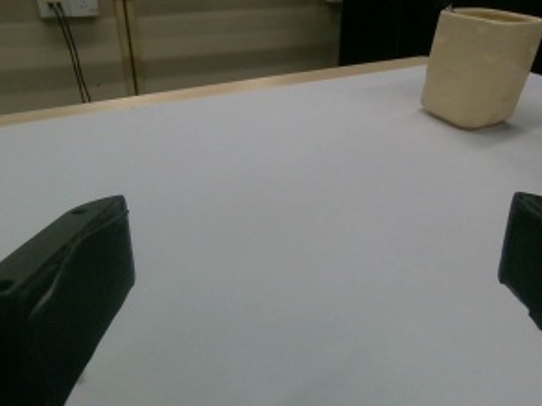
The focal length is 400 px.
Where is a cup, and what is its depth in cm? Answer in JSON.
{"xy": [487, 39], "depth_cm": 37.2}
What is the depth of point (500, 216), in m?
0.29
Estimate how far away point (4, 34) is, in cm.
117.3
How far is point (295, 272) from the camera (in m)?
0.23
